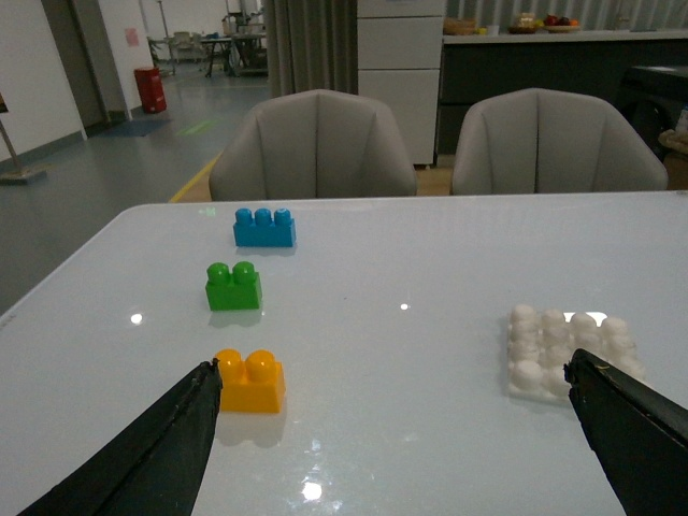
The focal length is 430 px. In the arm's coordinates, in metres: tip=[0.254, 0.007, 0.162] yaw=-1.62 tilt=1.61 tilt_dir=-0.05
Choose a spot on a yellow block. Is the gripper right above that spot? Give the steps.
Yellow block: pixel (251, 380)
Spot straight below the gripper: below the image
Error right in the image: about -0.089 m
Error up in the image: about 0.220 m
Image right, in the arm's axes = (cos(yaw), sin(yaw)) = (cos(-1.62), sin(-1.62)) = (-0.049, -0.999)
Image up, in the arm's axes = (-sin(yaw), cos(yaw)) = (0.999, -0.049)
Move = error right * image right + error up * image up = -0.089 * (-0.049, -0.999) + 0.220 * (0.999, -0.049) = (0.224, 0.078) m
Goal = tip + move = (0.254, 0.007) + (0.224, 0.078) = (0.478, 0.085) m
Distance to move = sqrt(0.224^2 + 0.078^2) = 0.237 m
Lined up (within 0.02 m)? 0.237 >= 0.02, so no
